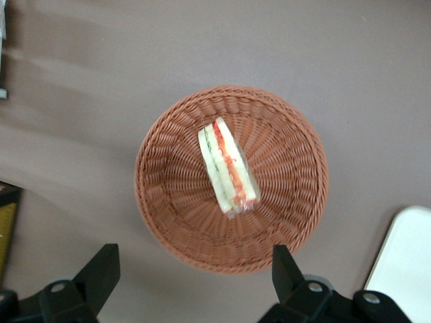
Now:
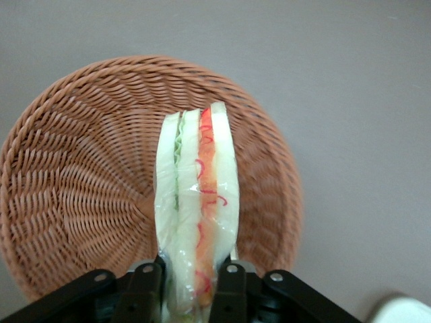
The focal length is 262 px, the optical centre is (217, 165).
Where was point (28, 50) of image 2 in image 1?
[127, 98]
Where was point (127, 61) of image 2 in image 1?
[200, 94]
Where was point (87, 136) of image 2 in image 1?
[177, 144]
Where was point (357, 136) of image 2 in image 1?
[355, 105]
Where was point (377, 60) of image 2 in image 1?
[359, 49]
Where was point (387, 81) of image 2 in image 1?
[369, 62]
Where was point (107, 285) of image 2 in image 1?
on the gripper
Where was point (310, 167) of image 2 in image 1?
[327, 132]
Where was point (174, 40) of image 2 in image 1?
[218, 69]
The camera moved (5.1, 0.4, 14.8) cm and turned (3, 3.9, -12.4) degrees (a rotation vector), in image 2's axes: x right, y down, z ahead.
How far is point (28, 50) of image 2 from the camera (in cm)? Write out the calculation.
Match in image 1: (127, 98)
Lens distortion: small
Without the rotation = (127, 98) rotated by (-3, -3.9, 12.4) degrees = (123, 91)
Parallax in x = 123 - 28 = 95 px
Pixels from centre = 123 - 217 = -94 px
Depth = (focal length * move right - pixels from centre * move ahead) / parallax = (262 * 5.1 - (-94) * 14.8) / 95 = (1336.2 - (-1391.2)) / 95 = 2727.4 / 95 = 28.7 cm
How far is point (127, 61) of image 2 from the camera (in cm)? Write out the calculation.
Match in image 1: (200, 94)
Lens distortion: small
Without the rotation = (200, 94) rotated by (-3, -3.9, 12.4) degrees = (197, 104)
Parallax in x = 197 - 127 = 70 px
Pixels from centre = 197 - 217 = -20 px
Depth = (focal length * move right - pixels from centre * move ahead) / parallax = (262 * 5.1 - (-20) * 14.8) / 70 = (1336.2 - (-296)) / 70 = 1632.2 / 70 = 23.3 cm
